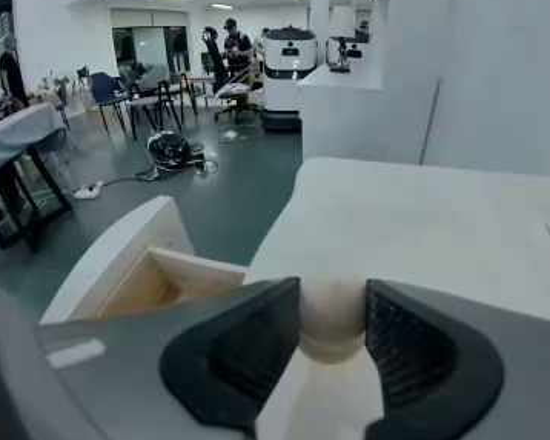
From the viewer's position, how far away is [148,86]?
7.671 feet

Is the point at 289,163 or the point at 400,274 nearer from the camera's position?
the point at 400,274

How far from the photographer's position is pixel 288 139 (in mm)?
2253

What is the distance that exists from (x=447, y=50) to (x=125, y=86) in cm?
370.7

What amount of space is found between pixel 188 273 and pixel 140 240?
73 mm

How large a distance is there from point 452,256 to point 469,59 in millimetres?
723

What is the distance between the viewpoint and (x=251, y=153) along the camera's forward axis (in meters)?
2.075

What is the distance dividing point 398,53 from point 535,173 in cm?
69.3

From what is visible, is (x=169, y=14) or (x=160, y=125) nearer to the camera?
(x=160, y=125)

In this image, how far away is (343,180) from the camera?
0.898ft

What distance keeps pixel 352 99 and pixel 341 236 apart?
2.772ft

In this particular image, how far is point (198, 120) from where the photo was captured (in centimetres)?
293.7

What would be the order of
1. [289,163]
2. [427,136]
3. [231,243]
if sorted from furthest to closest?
[289,163], [231,243], [427,136]

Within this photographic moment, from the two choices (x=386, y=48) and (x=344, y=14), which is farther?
(x=344, y=14)

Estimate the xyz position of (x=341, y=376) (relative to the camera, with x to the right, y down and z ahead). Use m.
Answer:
(0.035, 0.096, 0.128)

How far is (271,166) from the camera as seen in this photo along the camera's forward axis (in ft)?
6.120

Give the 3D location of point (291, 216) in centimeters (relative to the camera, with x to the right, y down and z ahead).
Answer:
(1.6, -0.4, 23.7)

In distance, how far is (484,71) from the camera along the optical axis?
0.367 m

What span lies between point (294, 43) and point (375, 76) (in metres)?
1.272

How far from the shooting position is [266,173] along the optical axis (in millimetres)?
1791

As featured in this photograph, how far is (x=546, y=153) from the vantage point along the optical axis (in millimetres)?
218

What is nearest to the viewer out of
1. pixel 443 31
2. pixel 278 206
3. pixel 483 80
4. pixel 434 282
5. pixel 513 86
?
pixel 434 282

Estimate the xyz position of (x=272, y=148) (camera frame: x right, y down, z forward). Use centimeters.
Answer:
(-3.7, -66.8, 212.5)
